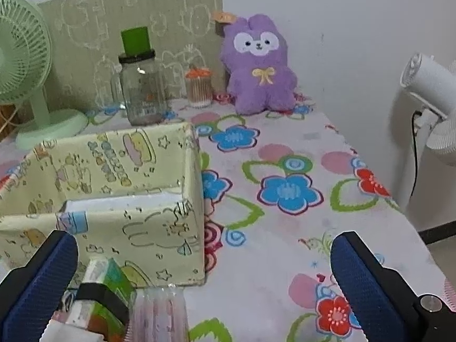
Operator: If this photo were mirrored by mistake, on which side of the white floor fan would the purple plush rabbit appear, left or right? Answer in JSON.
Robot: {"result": "right"}
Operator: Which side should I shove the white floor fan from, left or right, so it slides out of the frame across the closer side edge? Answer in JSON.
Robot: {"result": "left"}
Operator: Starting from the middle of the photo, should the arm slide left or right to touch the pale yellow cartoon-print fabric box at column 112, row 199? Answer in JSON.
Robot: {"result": "left"}
